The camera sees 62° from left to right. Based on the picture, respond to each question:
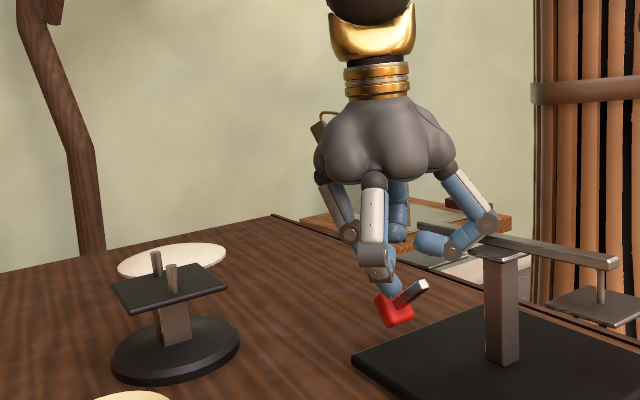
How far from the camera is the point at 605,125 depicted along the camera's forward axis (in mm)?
1090

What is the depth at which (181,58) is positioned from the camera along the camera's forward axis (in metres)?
1.85

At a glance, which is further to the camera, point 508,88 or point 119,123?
point 508,88

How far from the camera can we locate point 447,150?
0.47 meters

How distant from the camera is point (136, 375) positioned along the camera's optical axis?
56.3 centimetres

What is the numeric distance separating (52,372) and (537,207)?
1.01 metres

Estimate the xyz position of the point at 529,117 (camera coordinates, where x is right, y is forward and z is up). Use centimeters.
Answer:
(111.5, 281.5, 43.9)

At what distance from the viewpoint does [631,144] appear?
1069mm

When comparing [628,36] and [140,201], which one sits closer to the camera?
[628,36]

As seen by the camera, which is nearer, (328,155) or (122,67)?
(328,155)

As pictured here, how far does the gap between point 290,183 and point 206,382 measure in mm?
1593

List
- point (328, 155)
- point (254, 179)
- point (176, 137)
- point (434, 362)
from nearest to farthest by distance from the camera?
point (328, 155) < point (434, 362) < point (176, 137) < point (254, 179)

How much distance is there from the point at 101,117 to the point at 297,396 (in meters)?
1.48

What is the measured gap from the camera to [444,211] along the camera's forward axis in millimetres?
1833

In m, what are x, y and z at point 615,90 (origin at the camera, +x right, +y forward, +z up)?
(0.586, 1.048, 0.217)

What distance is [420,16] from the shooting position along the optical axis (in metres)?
2.36

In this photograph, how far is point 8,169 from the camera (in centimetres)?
162.4

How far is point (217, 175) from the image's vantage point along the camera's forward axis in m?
1.97

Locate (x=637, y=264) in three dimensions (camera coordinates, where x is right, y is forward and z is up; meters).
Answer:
(0.649, 1.081, -0.132)

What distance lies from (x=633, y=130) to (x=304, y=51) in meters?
1.31

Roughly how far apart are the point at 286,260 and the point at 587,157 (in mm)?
658

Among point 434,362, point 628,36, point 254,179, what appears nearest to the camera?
point 434,362

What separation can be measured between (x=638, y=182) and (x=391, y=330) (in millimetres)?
731
